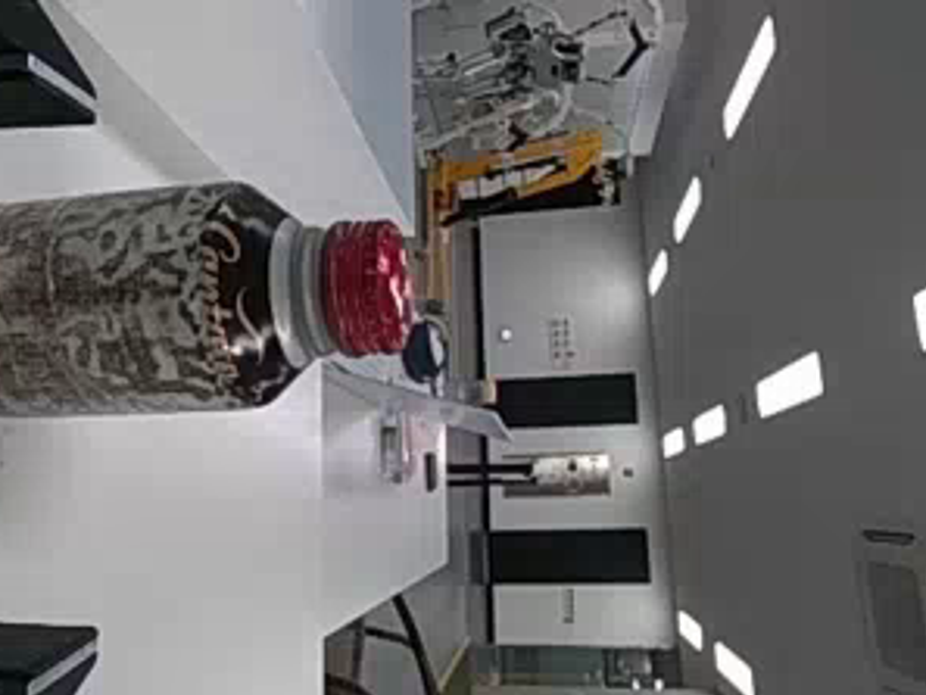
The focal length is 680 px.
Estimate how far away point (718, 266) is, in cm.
616.5
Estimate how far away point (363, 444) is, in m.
1.073
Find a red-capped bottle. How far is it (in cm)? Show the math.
Location: (132, 303)
Opposite edges: (156, 190), (167, 408)
Size in the image = √((167 - 156)² + (408 - 190)²) = 218 px
Real size ≈ 5.9 cm
Depth = focal length · real size / size in the image = 680 · 5.9 / 218 = 18.4 cm
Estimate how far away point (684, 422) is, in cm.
759.8
